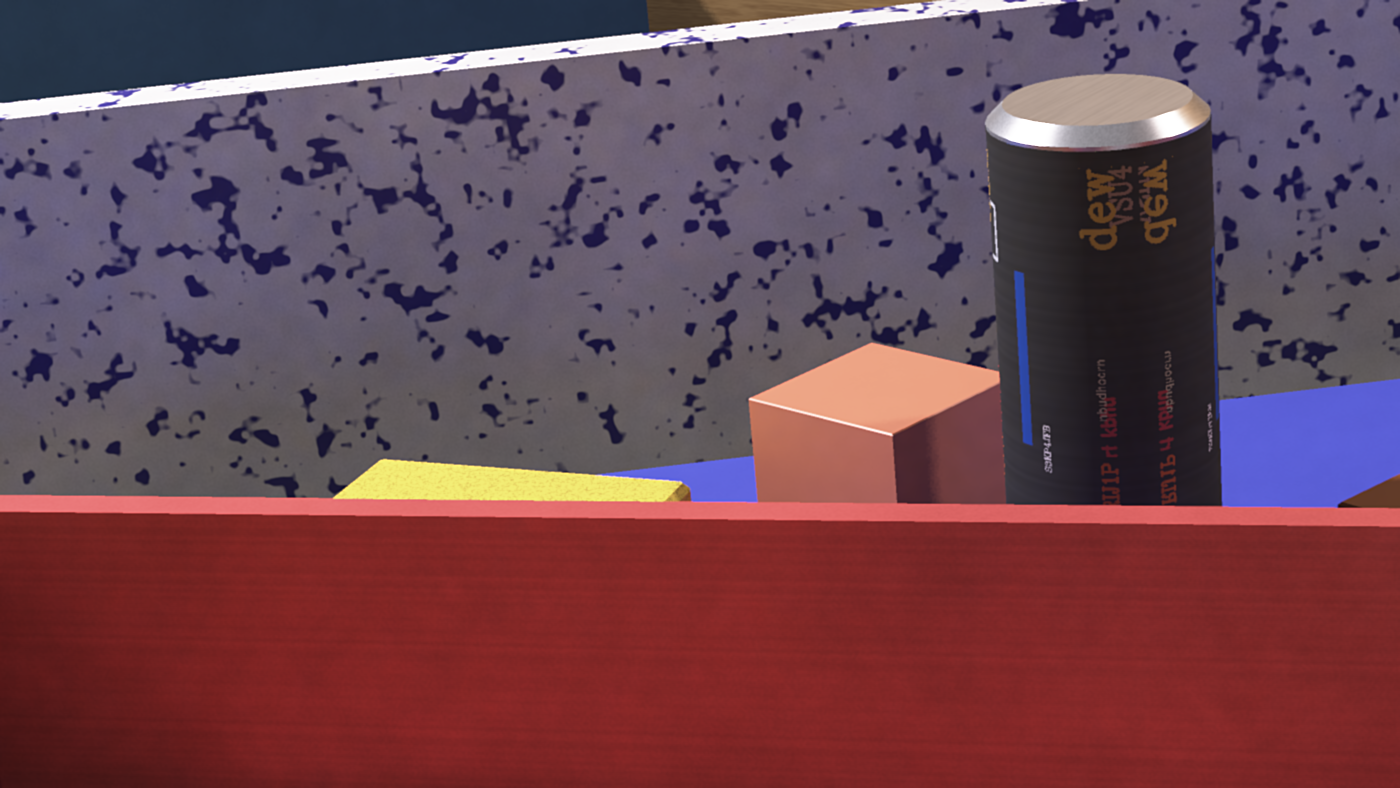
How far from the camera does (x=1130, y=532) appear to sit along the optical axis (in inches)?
25.02

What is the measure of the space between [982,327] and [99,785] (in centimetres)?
36.3

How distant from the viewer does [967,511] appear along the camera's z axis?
0.648m

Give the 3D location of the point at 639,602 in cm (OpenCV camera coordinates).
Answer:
(-1.3, 4.6, 66.7)

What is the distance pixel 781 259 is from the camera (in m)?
0.959

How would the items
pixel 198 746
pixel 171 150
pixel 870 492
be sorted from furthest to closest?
pixel 171 150 > pixel 870 492 > pixel 198 746

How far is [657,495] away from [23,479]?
0.257 m

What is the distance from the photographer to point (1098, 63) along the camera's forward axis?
3.109ft

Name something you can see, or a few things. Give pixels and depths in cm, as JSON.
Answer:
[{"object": "can", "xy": [1106, 292], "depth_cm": 71.2}]

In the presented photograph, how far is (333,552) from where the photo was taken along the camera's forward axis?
0.680m

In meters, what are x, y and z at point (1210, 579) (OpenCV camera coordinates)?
(0.106, 0.039, 0.635)

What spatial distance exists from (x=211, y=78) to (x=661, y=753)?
4.628 ft

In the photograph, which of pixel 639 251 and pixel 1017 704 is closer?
pixel 1017 704

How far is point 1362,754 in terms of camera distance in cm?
64.2

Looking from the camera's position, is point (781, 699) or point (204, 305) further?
point (204, 305)

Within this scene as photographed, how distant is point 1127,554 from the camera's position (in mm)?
637

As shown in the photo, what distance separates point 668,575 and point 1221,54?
0.364 m

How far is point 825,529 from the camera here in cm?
65.1
